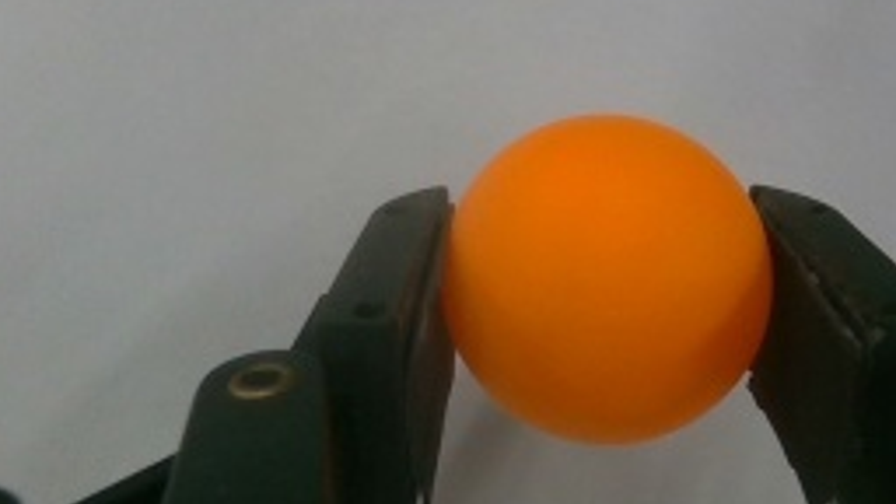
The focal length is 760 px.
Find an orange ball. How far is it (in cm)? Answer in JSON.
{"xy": [610, 260], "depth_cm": 6.9}
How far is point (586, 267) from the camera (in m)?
0.069
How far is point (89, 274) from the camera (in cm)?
13.7
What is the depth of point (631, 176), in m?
0.073
